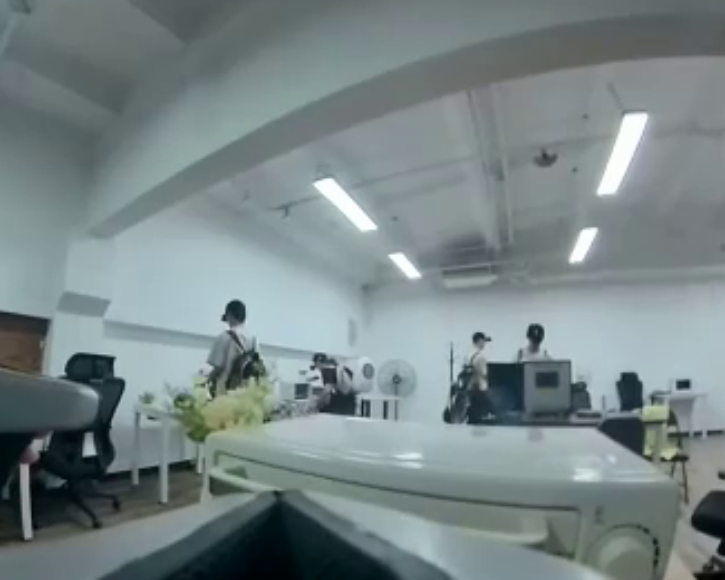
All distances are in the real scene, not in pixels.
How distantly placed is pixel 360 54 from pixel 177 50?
166.3 cm

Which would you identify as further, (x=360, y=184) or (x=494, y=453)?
(x=360, y=184)

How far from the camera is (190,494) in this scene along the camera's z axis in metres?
2.247

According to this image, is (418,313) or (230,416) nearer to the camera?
(230,416)

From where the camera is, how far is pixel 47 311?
182.8 cm

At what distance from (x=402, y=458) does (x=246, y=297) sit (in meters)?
3.893

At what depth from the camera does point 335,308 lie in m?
5.757

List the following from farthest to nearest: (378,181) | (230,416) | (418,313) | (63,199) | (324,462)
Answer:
(418,313) > (378,181) > (63,199) > (230,416) > (324,462)

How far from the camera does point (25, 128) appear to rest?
1.742 meters

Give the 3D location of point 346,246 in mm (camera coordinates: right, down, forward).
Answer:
(-254, -745, 5743)

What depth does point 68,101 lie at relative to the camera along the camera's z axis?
6.267 feet

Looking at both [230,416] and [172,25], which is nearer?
[230,416]

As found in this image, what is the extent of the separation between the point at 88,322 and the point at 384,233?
420.4cm

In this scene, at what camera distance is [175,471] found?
2.681m

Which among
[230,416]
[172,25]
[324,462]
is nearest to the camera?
[324,462]

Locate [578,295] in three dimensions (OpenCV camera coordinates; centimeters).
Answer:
(362.1, 3.3, 536.8)

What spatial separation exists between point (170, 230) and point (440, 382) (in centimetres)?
490.8

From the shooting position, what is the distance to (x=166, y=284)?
2.893m

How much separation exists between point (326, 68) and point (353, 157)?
2.381m

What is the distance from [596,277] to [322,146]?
493.9cm

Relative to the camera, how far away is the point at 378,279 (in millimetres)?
6666

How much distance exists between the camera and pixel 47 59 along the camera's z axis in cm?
154.5

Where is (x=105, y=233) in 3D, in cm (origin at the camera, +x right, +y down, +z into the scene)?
(-195.5, -49.6, 211.1)
